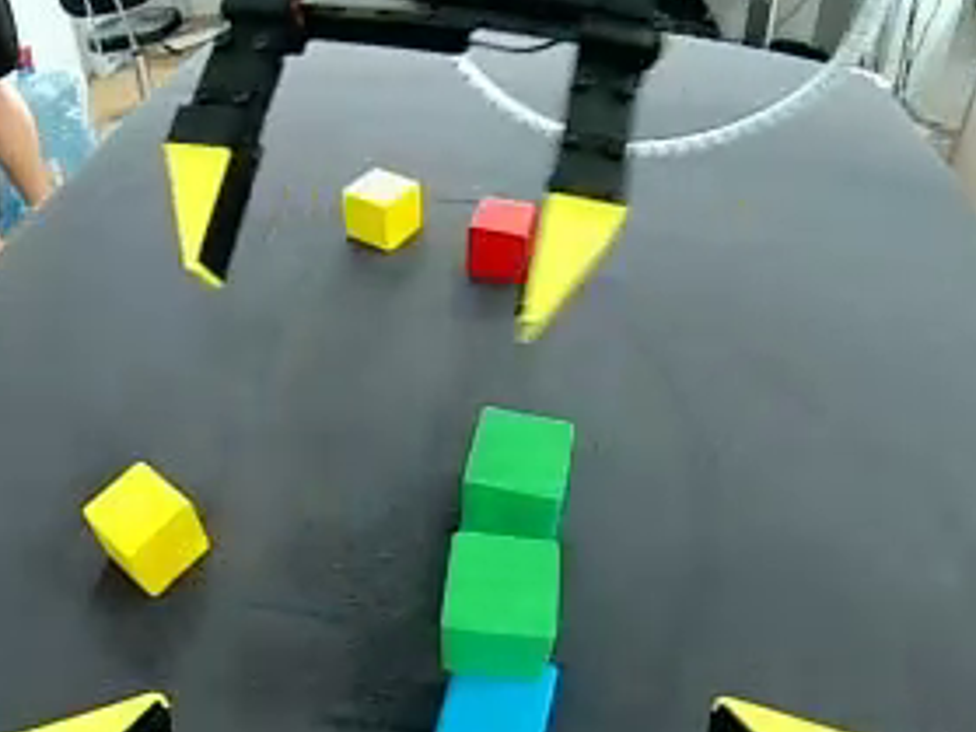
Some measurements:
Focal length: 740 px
<question>With fake shallow focus locked on the nearest part of the scene, which of the red cube at column 498, row 246 or the green cube at column 498, row 600 would look crisper?</question>
<answer>the green cube</answer>
<question>Project the centers of the red cube at column 498, row 246 and the yellow cube at column 141, row 520 onto the image's horizontal axis. Which end of the resulting interval, left or right, comes from the yellow cube at column 141, row 520?</question>
<answer>left</answer>
<question>Zoomed in at the bottom of this image and scrolling up, which of the yellow cube at column 141, row 520 or the blue cube at column 491, row 723 comes into view first?</question>
<answer>the blue cube</answer>
<question>If the green cube at column 498, row 600 and the yellow cube at column 141, row 520 traded places in a tray, with the yellow cube at column 141, row 520 moving to where the green cube at column 498, row 600 is, which way in the image would the yellow cube at column 141, row 520 move, left or right?</question>
<answer>right</answer>
<question>Sorting objects by depth in ascending order, with depth measured from the camera, which comes first, the red cube at column 498, row 246 or the green cube at column 498, row 600?</question>
<answer>the green cube</answer>
<question>Which side of the photo, top or bottom, should a crop start from so that the blue cube at column 491, row 723 disappears before the yellow cube at column 141, row 520?</question>
<answer>bottom</answer>
